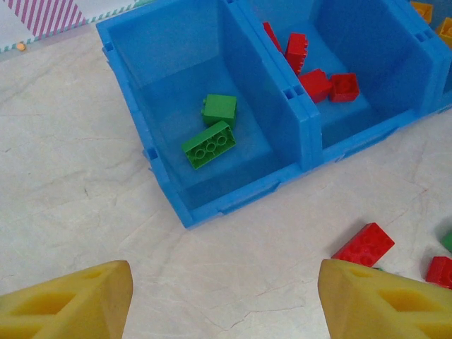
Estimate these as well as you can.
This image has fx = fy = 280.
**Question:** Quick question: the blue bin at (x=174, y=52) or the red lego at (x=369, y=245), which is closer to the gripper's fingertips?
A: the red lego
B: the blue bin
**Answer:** A

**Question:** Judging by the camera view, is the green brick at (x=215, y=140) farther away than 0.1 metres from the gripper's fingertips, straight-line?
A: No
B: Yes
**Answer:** B

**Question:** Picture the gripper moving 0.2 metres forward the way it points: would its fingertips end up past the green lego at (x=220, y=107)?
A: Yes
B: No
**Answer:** B

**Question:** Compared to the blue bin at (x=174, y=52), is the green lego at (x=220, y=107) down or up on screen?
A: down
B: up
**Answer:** A

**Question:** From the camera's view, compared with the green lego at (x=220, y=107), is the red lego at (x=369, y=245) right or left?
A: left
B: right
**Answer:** B

